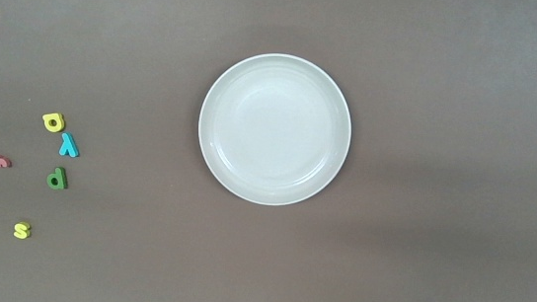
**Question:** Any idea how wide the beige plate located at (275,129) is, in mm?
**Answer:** 200 mm

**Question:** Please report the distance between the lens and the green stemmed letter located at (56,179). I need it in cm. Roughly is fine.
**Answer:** 55 cm

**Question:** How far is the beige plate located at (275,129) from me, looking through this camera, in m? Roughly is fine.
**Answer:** 0.52 m

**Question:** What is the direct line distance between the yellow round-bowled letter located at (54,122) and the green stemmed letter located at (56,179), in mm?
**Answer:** 81 mm

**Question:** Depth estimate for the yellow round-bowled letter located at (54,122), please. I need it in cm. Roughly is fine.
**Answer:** 54 cm

